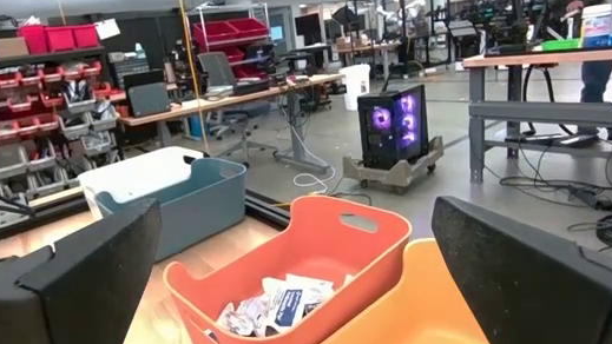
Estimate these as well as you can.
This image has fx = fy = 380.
From the fingertips, the distance to the orange bin seen at column 326, row 250 comes to 35.2 centimetres.
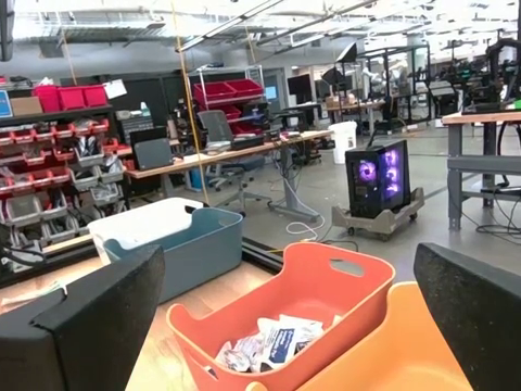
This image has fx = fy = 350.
From the fingertips, the distance to the orange bin seen at column 314, row 292 comes to 35.3 centimetres.
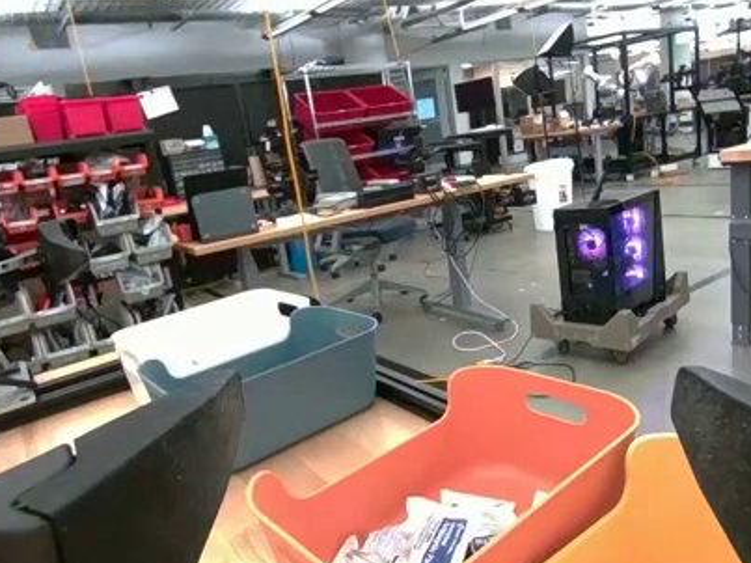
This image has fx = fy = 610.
From the fingertips, the distance to the orange bin seen at column 500, row 452 comes to 35.2 centimetres.
